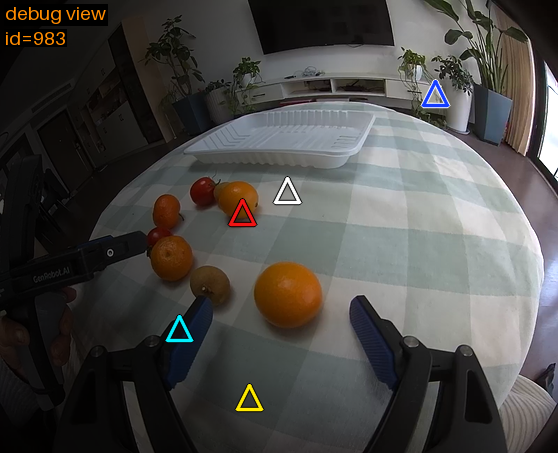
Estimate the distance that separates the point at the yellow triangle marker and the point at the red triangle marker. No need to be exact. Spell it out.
Six inches
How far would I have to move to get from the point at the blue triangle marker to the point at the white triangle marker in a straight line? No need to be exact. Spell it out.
Eighty-one inches
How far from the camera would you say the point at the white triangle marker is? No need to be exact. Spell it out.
Nine inches
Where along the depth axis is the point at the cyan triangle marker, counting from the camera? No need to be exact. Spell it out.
Three inches
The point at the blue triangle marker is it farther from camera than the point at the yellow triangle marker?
Yes
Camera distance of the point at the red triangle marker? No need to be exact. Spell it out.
Seven inches
